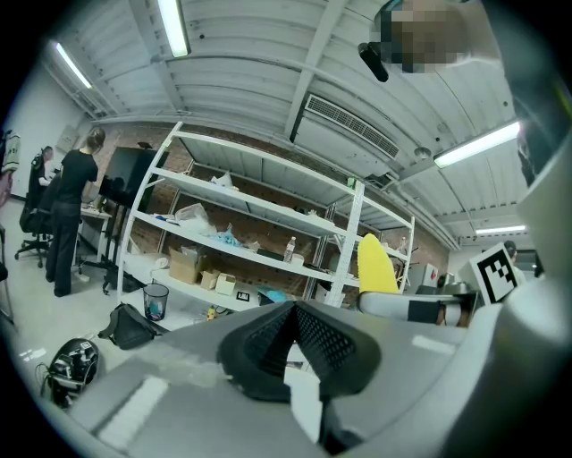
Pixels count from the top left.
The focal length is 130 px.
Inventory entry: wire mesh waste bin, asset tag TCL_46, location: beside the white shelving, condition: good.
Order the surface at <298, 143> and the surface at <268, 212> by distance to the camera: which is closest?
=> The surface at <268, 212>.
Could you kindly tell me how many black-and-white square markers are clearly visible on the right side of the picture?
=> One marker.
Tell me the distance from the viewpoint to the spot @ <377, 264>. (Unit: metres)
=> 0.15 m.
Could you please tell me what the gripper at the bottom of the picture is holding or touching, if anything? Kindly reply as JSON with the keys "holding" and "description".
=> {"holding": "unclear", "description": "a white piece is visible between the dark fingers, but it is not clear whether it is being held"}
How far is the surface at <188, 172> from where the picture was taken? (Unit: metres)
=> 1.37 m.
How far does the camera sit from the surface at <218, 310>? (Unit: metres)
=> 1.20 m.
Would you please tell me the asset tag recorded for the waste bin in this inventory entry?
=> TCL_46
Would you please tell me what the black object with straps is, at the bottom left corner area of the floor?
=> It looks like a black backpack.
